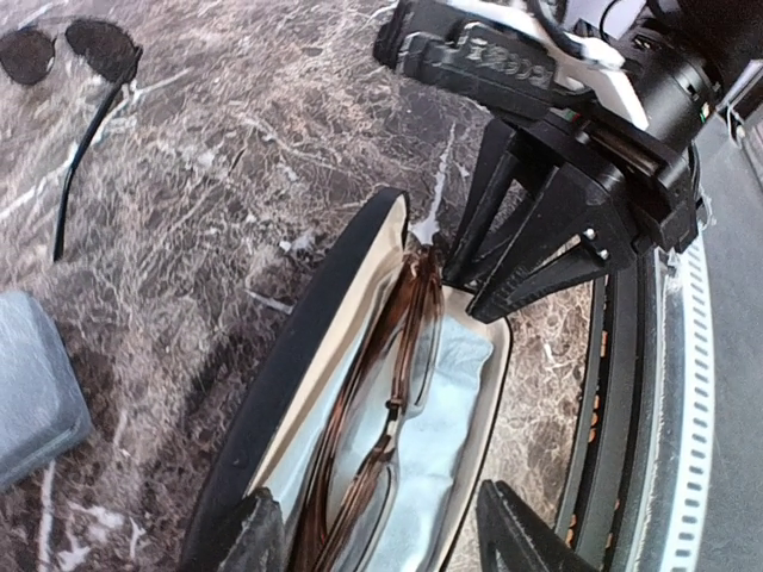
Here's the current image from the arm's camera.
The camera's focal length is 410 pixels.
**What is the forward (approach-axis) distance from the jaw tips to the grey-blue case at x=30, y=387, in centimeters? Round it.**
Around 3 centimeters to go.

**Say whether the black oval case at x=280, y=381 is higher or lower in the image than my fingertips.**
In the image, the black oval case at x=280, y=381 appears higher than the fingertips.

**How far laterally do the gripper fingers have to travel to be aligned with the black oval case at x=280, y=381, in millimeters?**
Just about 27 millimeters left.

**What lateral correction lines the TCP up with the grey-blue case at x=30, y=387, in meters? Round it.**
Probably 0.13 meters left.

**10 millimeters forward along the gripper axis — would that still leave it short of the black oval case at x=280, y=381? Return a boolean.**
True

